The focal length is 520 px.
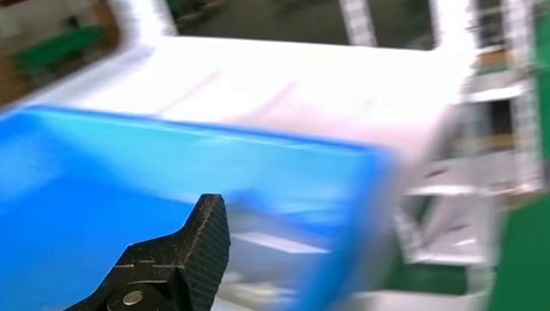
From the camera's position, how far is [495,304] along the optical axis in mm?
578

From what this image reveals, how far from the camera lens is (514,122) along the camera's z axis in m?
1.715

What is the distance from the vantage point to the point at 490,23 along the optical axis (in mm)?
1714

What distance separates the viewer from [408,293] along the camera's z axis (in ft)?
2.548

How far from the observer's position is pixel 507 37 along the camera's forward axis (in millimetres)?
1542

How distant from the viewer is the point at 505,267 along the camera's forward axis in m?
0.624

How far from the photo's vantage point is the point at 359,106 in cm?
54.9

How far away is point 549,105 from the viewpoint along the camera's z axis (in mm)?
1204

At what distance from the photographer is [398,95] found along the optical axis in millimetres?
538
